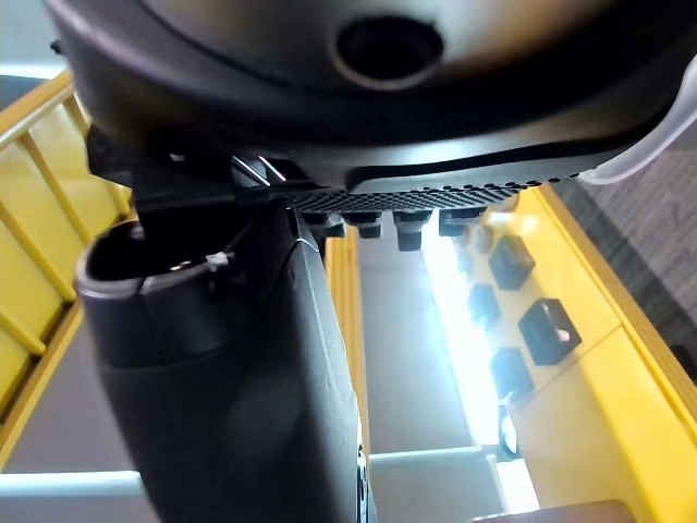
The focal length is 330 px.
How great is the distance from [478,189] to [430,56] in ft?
0.130

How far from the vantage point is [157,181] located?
0.063 metres

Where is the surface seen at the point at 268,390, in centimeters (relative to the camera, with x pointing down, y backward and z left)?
(2.3, -6.0, 1.6)

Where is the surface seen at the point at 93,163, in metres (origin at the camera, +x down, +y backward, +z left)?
(-0.022, -0.071, 0.056)

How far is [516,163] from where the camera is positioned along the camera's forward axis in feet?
0.205

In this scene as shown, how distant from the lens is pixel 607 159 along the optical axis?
64mm

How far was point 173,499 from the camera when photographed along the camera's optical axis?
0.061m

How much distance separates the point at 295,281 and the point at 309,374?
19 mm

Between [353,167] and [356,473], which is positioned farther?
[356,473]

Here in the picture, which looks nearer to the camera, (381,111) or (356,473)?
(381,111)

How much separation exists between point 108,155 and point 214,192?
2.5cm

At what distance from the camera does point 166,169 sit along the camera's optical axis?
0.063 metres

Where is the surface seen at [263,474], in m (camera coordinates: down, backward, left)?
(0.040, -0.063, 0.018)

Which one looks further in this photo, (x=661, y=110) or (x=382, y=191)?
(x=382, y=191)

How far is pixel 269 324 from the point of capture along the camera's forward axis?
0.193ft

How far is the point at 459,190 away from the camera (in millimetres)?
80

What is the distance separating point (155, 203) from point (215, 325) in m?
0.029

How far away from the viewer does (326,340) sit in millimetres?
82

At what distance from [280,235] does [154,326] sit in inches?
1.11

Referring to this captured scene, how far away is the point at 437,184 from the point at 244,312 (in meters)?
0.049

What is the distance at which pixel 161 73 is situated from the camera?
0.049 metres
